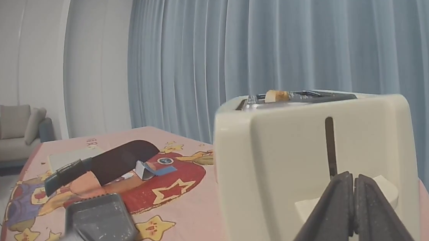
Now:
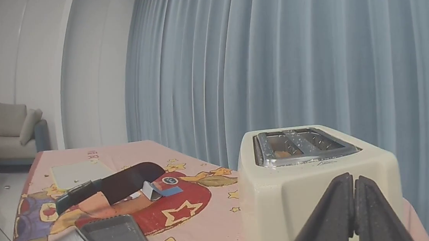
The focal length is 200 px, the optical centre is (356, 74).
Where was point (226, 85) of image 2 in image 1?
[227, 69]
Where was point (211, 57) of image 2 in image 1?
[211, 42]
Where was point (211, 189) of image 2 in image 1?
[206, 167]
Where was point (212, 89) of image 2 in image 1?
[213, 74]
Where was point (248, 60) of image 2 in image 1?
[248, 42]
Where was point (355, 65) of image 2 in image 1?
[357, 42]
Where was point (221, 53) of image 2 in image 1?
[221, 37]
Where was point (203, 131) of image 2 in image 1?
[205, 118]
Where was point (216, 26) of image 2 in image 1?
[215, 11]
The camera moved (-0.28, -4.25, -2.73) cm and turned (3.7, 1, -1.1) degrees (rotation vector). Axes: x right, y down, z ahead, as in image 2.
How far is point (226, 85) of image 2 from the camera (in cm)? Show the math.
Same point in image 1: (227, 69)
Lens distortion: too large to triangulate
Depth ≈ 108.7 cm
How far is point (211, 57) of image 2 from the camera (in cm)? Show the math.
Same point in image 1: (211, 42)
Lens distortion: too large to triangulate
Depth ≈ 118.1 cm
